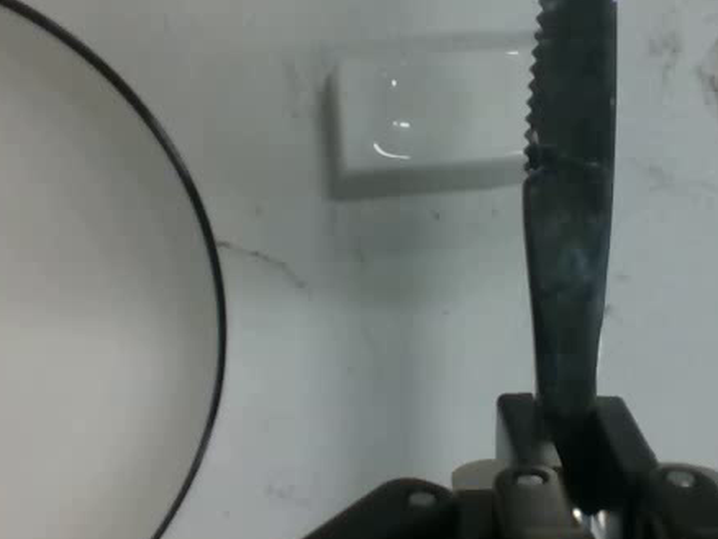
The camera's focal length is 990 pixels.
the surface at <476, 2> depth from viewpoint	0.277m
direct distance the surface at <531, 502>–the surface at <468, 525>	0.012m
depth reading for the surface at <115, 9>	0.274m
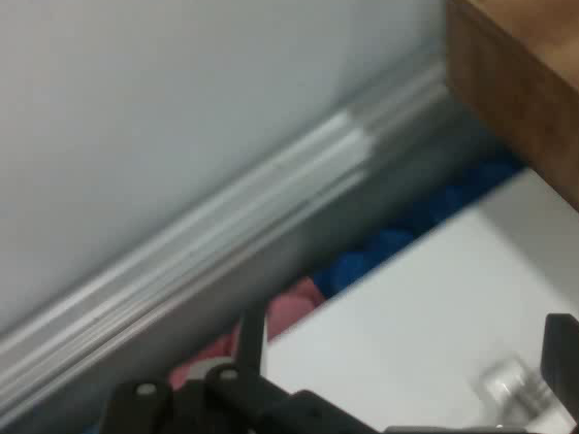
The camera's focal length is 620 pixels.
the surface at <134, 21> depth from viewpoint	0.444m
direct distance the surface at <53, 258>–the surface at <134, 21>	0.255m
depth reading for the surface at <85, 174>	0.532m
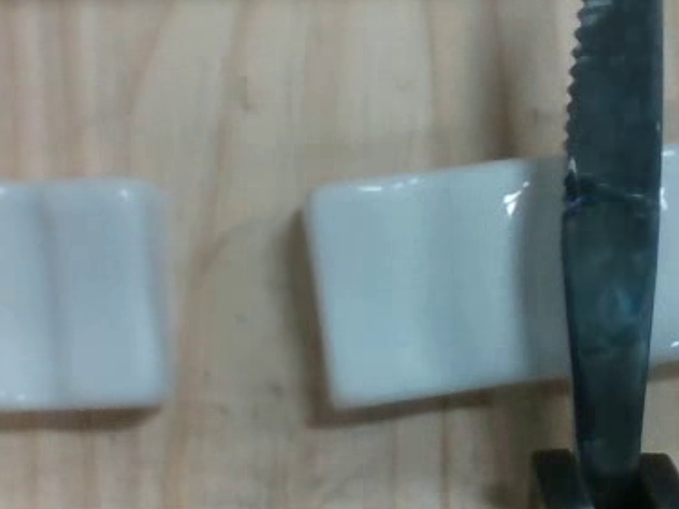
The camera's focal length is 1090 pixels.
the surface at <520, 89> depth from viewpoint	0.229m
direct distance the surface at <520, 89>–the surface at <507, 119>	0.007m
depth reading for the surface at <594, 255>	0.171m
